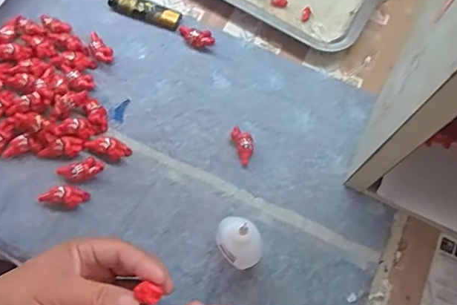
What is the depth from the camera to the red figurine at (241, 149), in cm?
44.2
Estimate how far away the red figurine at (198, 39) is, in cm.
48.0
